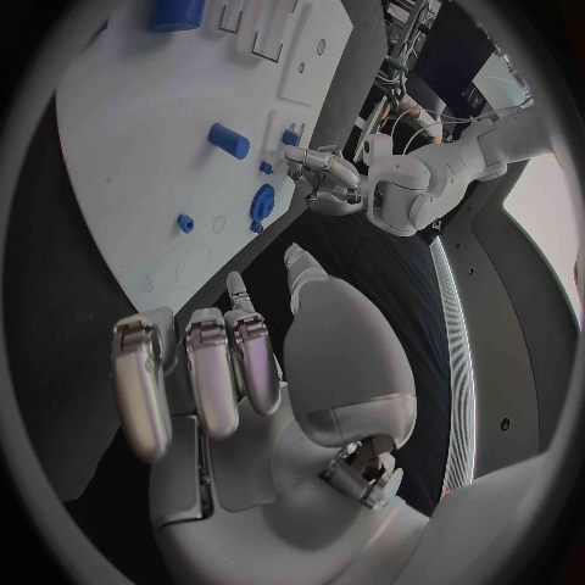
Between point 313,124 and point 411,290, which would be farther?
point 411,290

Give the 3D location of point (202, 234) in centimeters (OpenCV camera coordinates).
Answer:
(-11.3, -6.2, 19.4)

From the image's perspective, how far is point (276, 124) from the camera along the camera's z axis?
6.99 inches

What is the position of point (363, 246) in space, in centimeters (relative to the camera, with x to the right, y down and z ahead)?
(64.3, -31.1, 127.7)

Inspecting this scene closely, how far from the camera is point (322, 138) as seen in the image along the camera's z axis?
0.35 metres

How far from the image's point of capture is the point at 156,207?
4.08 inches

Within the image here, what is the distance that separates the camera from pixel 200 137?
104 millimetres

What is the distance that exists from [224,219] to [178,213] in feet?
0.31

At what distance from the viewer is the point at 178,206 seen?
4.93 inches

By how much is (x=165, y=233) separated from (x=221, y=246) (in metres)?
0.13

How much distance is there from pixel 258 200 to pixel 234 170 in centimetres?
8.6

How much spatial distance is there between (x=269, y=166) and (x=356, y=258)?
3.518 ft

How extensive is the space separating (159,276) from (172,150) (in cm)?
11.7

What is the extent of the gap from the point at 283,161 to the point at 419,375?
4.341 feet

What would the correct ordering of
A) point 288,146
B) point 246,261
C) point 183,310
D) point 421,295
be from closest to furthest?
1. point 288,146
2. point 183,310
3. point 246,261
4. point 421,295

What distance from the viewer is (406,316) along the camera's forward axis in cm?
111.2

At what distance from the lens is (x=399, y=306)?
1126 mm

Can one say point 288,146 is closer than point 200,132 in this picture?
No

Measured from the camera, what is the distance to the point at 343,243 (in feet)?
3.81

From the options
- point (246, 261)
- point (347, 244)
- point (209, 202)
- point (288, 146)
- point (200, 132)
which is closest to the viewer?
point (200, 132)

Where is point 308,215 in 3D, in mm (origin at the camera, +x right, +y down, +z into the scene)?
(153, -453, 1136)

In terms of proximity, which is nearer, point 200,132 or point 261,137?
point 200,132

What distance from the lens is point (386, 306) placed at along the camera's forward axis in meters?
1.06
